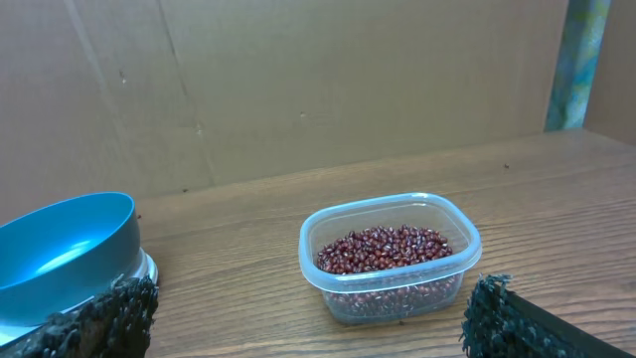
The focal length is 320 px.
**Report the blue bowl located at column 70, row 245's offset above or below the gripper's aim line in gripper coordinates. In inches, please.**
down: 6.7

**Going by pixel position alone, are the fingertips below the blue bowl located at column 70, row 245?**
yes

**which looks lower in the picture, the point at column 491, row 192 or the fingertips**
the fingertips

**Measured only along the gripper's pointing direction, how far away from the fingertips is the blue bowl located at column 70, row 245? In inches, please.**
10.0

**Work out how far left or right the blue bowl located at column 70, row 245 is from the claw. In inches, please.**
left: 12.1

